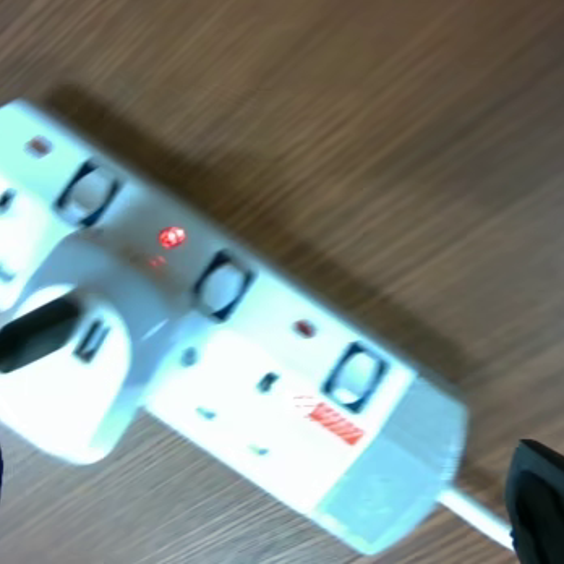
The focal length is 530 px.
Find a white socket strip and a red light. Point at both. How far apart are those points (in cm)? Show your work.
White socket strip: pixel (214, 346), depth ≈ 17.7 cm
Red light: pixel (170, 237), depth ≈ 17.6 cm
Gap across the image ≈ 3.9 cm
Depth gap = 17.7 − 17.6 = 0.1 cm
Total distance = √(gap across the image² + depth gap²) = √(3.9² + 0.1²) = 3.9 cm
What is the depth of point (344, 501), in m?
0.181
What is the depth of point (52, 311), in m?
0.136
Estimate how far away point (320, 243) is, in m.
0.189
